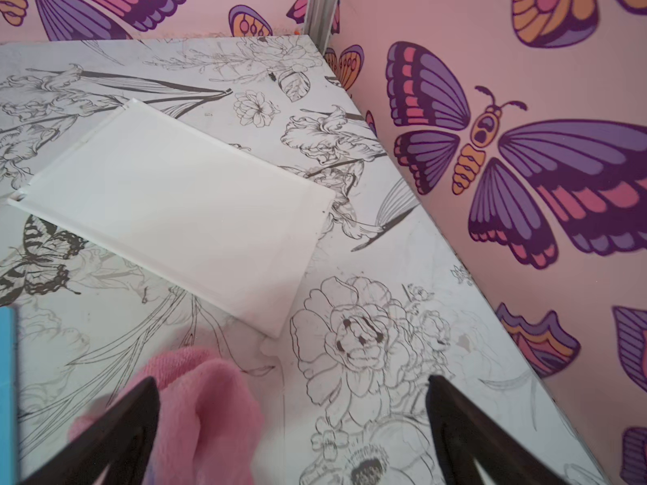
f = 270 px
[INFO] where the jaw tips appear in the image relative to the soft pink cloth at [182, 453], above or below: above
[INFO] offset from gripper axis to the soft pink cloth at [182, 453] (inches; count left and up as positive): +2.1, -2.2
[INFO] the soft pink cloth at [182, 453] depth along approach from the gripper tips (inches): 0.4
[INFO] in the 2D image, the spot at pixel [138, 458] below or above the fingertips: below
